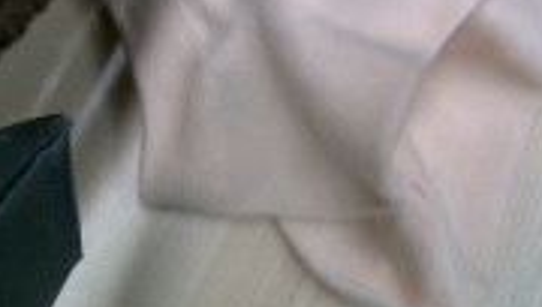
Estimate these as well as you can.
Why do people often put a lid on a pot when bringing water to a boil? A lid keeps heat in, so the water boils sooner and less energy is used.
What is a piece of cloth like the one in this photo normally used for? A cloth like this is normally used for wiping, drying or covering things.
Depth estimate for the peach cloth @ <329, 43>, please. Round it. 14 cm.
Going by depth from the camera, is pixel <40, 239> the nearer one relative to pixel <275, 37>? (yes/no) Yes.
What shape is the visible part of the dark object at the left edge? Angular, with straight edges and corners
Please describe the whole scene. A pale pinkish-beige piece of fabric lies loosely folded on a light surface. A dark, angular object comes in from the left edge, and the picture is rather blurry.
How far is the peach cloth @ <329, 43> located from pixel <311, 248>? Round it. 5 cm.
